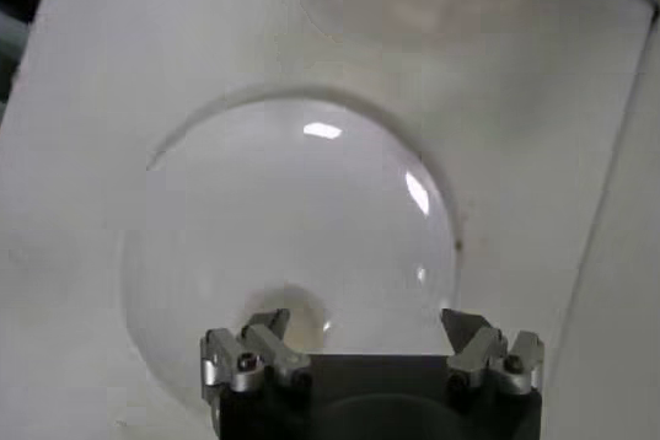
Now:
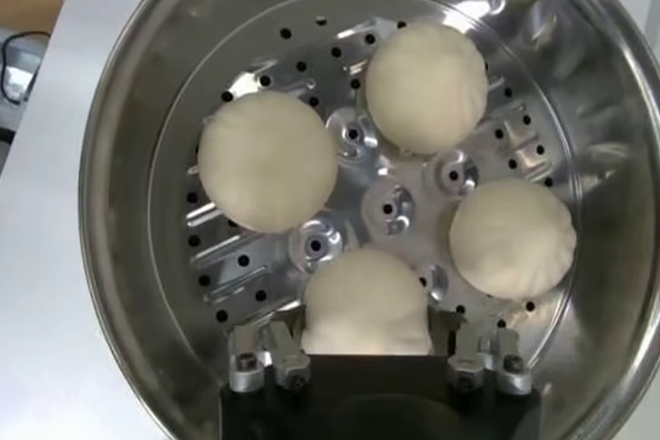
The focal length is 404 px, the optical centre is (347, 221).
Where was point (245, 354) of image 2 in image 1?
on the gripper
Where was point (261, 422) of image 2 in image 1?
on the gripper
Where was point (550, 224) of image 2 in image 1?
out of view
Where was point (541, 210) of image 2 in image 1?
out of view
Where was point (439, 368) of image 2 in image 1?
on the gripper
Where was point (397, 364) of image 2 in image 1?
on the gripper
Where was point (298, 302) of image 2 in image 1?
out of view
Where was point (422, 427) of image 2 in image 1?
on the gripper
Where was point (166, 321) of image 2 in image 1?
out of view
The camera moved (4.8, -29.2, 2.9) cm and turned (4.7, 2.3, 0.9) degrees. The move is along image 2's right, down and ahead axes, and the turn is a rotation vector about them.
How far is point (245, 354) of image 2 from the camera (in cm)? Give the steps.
In image 1: it moves with the camera, so can't triangulate
Depth by eye ≈ 14.9 cm
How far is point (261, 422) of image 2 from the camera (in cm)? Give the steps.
In image 1: it moves with the camera, so can't triangulate
Depth by eye ≈ 12.4 cm
